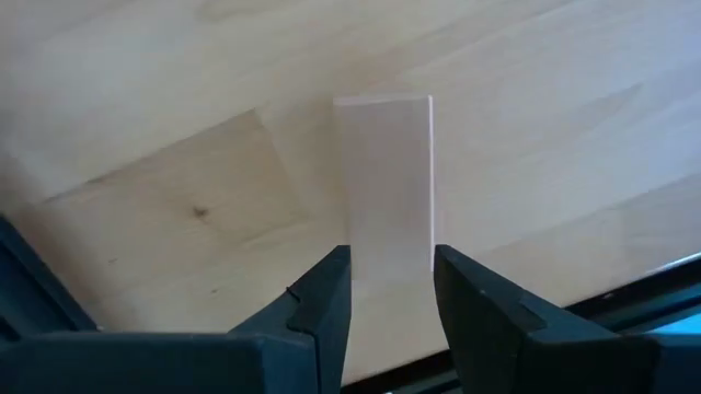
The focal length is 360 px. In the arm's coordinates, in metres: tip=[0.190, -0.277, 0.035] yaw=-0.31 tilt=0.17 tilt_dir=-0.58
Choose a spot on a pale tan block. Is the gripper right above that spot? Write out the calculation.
Pale tan block: at (386, 180)
Going straight down, the gripper lands at: (360, 205)
Error right in the image ≈ 0.010 m
Error up in the image ≈ 0.011 m
Image right, in the arm's axes = (cos(yaw), sin(yaw)) = (cos(-0.31), sin(-0.31)) = (0.952, -0.305)
Image up, in the arm's axes = (-sin(yaw), cos(yaw)) = (0.305, 0.952)
Move = error right * image right + error up * image up = 0.010 * (0.952, -0.305) + 0.011 * (0.305, 0.952) = (0.013, 0.007) m
New position = tip + move = (0.190, -0.277) + (0.013, 0.007) = (0.203, -0.270) m
Distance to move = sqrt(0.013^2 + 0.007^2) = 0.015 m
Lined up (within 0.02 m)? 0.015 < 0.02, so yes
